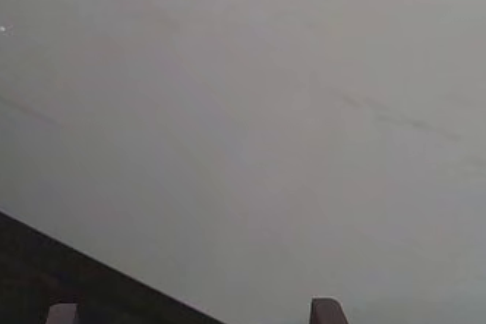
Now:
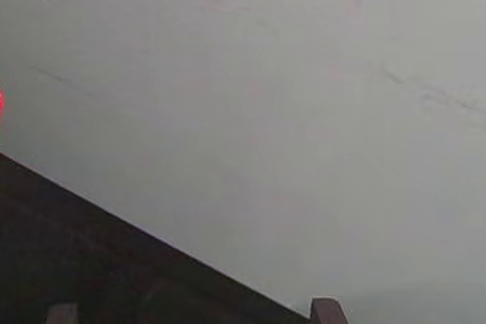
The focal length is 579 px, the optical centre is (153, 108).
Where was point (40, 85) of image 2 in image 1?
[1, 116]
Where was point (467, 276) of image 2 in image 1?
[428, 290]
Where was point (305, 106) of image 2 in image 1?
[264, 129]
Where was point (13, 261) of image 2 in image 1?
out of view
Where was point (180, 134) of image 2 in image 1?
[143, 160]
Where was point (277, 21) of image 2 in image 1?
[234, 46]
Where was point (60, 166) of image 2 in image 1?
[24, 196]
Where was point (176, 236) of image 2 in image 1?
[142, 263]
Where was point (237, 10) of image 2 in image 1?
[195, 37]
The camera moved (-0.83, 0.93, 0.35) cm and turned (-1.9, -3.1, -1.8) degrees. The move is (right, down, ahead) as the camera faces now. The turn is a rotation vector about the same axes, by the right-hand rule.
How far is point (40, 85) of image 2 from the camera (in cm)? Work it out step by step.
Match in image 1: (1, 116)
Lens distortion: small
Corrected for the turn = (1, 116) rotated by (1.9, 3.1, 1.8) degrees = (34, 93)
Shift in y = 93 - 85 = 8 px, too small to triangulate
Estimated depth ≈ 76.4 cm
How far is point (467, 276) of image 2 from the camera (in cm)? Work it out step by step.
Match in image 1: (428, 290)
Lens distortion: small
Corrected for the turn = (428, 290) rotated by (1.9, 3.1, 1.8) degrees = (459, 283)
Shift in x = 459 - 467 = -8 px, too small to triangulate
Estimated depth ≈ 67.6 cm
